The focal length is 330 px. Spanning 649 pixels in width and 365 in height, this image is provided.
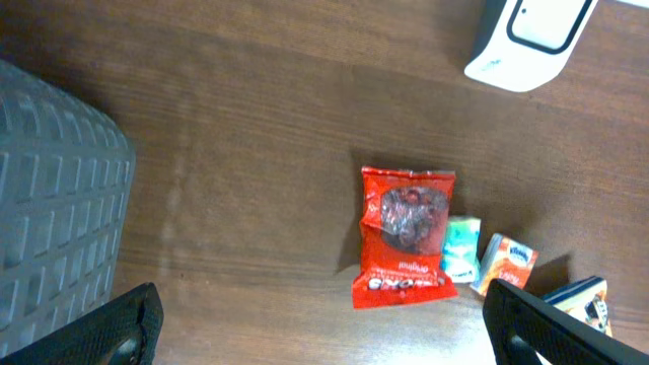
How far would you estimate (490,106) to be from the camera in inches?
16.02

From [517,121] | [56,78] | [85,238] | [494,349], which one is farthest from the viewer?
[517,121]

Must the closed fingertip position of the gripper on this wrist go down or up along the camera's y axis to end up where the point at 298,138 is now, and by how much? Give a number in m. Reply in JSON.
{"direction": "up", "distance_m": 0.086}

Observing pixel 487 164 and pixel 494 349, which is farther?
pixel 487 164

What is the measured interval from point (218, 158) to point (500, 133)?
345mm

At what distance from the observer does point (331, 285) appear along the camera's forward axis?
39.6cm

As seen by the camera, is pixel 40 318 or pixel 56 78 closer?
pixel 40 318

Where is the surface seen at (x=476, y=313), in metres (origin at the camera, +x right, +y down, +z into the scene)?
(0.190, 0.166, 0.415)

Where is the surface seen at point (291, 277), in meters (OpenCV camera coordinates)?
(-0.042, 0.111, 0.391)

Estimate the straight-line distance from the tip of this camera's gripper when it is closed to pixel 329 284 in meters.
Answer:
0.313

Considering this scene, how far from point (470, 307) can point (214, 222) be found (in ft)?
1.091

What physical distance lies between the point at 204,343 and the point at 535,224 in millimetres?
435

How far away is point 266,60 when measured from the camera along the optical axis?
14.93 inches

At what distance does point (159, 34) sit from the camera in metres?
0.367

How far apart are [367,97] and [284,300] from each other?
0.261 metres

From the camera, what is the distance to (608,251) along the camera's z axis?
0.430 m

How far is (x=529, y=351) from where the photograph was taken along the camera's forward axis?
0.077m

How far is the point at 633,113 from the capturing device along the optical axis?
42.6cm

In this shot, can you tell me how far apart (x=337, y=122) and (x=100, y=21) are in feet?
0.934

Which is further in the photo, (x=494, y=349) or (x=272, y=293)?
(x=272, y=293)

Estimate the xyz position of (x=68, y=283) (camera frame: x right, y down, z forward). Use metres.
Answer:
(-0.193, 0.075, 0.244)

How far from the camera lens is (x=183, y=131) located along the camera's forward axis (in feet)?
1.224

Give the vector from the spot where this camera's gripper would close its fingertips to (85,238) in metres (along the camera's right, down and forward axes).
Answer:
(-0.191, 0.010, 0.164)

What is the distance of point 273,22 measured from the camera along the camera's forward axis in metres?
0.378

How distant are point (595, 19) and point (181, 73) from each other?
517 millimetres

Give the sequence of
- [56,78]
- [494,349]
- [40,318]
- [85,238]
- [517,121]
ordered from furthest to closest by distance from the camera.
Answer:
[517,121]
[56,78]
[85,238]
[40,318]
[494,349]

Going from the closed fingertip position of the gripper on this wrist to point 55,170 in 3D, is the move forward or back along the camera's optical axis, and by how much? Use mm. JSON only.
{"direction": "forward", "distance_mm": 105}
